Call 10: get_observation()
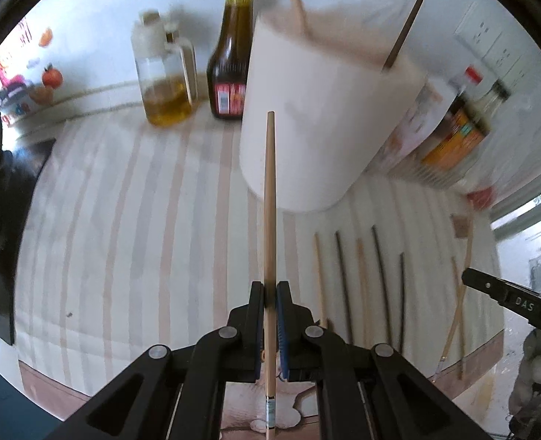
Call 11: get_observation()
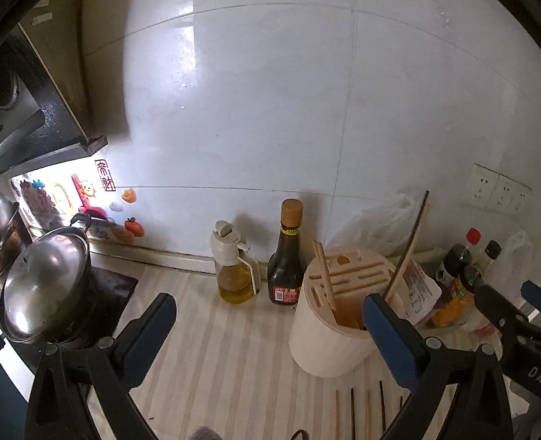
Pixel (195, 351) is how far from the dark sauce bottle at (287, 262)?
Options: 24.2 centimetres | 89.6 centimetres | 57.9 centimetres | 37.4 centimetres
24.2 centimetres
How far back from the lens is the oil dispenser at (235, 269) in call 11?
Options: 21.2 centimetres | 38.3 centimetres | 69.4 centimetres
38.3 centimetres
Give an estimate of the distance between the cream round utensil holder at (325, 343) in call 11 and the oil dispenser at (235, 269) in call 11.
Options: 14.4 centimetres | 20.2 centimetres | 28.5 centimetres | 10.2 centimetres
20.2 centimetres
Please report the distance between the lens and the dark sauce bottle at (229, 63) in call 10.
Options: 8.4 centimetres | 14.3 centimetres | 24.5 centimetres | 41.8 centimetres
24.5 centimetres
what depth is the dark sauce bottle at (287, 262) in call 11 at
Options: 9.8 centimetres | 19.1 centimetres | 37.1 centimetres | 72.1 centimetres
37.1 centimetres
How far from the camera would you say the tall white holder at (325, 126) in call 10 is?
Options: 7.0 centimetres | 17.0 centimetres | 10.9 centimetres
17.0 centimetres
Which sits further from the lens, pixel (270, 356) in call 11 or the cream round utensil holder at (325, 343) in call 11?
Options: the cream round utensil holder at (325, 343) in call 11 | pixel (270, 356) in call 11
pixel (270, 356) in call 11
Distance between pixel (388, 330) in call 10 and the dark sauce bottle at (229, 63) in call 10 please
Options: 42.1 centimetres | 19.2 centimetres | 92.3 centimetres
42.1 centimetres
